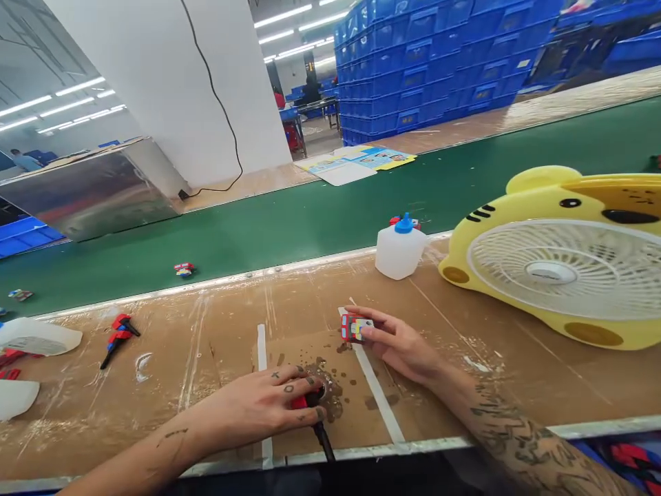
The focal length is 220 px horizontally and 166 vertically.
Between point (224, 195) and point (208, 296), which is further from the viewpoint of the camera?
point (224, 195)

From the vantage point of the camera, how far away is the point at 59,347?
1.202 feet

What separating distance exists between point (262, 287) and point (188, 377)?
26.9cm

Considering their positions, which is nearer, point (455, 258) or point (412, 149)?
point (455, 258)

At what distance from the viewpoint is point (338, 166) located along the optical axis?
1087 millimetres

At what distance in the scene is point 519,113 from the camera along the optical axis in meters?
1.315

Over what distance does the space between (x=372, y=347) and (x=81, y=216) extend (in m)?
1.508

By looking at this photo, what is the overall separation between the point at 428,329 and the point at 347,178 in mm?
811

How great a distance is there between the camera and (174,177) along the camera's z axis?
100.1 centimetres

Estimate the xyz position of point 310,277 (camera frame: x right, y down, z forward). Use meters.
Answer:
(-0.053, 0.094, 0.532)

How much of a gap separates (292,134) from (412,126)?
2.686m

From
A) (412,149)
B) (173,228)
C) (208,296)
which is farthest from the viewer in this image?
(412,149)

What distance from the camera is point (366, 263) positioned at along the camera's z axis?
56.5cm

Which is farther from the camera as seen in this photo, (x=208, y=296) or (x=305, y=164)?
(x=305, y=164)

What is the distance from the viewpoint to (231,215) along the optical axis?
87.0 cm

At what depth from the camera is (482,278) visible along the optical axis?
45.2 centimetres

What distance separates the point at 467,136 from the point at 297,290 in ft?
4.009

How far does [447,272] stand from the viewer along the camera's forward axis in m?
0.487

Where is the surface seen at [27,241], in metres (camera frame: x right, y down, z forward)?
(-1.672, -0.049, 0.813)

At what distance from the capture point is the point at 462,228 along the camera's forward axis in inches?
15.95

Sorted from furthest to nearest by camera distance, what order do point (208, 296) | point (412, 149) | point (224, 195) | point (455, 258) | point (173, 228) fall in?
point (412, 149)
point (224, 195)
point (173, 228)
point (208, 296)
point (455, 258)

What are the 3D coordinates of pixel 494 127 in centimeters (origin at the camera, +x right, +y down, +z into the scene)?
(72.7, -74.2, 121.9)

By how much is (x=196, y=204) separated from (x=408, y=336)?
110.0 cm
